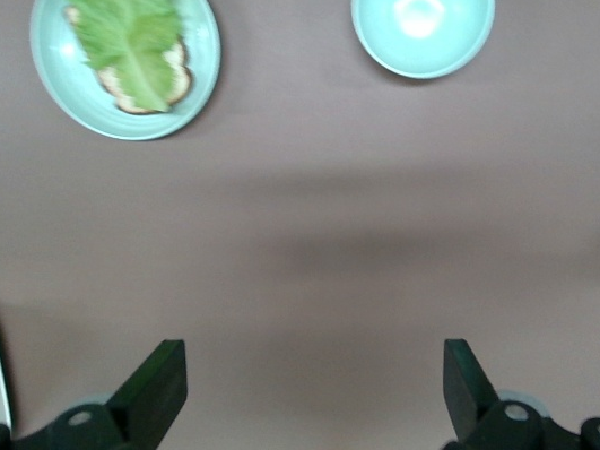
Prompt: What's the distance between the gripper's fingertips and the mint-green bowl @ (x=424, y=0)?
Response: 40.5 cm.

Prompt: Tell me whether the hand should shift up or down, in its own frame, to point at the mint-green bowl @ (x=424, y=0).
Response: Up.

